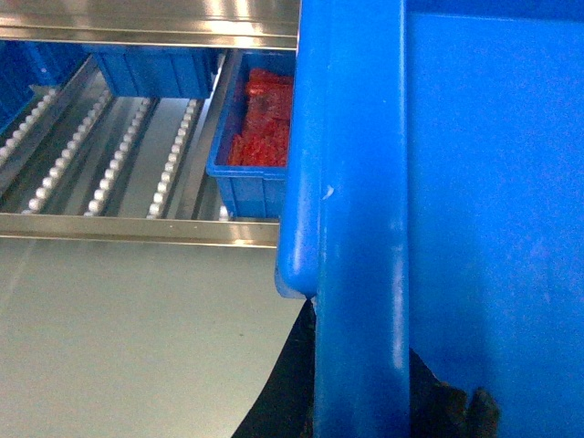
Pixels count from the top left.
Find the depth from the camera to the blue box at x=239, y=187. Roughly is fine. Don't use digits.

Thirty inches.

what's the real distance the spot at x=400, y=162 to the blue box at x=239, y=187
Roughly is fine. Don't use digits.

Twenty-eight inches.

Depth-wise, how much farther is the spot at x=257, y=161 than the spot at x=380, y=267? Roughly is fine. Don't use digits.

Thirty inches.

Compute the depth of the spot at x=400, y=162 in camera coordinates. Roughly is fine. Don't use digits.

Three inches.

